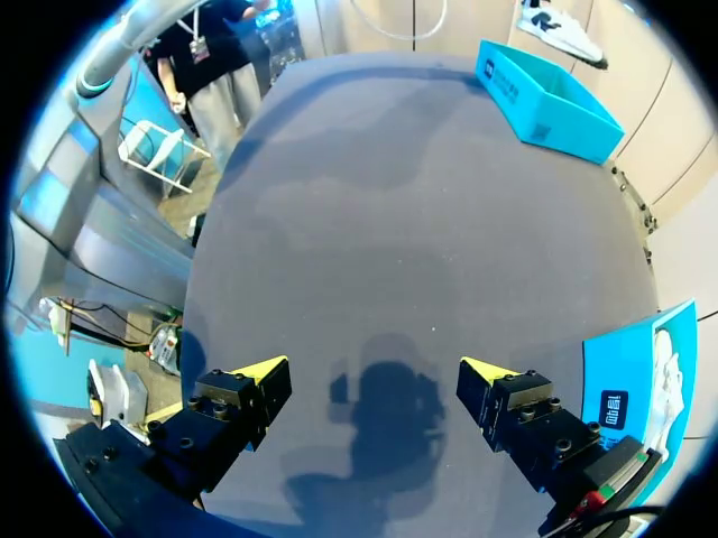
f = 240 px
Query: Looking at this photo, what's the depth of pixel (285, 460) (m)?
Result: 0.229
Query: Please report the distance between the lens and pixel (329, 296). In m, please.
Result: 0.299
Query: I need to know which is nearer the camera, pixel (351, 401) or pixel (470, 206).
Result: pixel (351, 401)
Query: How far does the camera sit from pixel (218, 365) (m)?
Result: 0.275
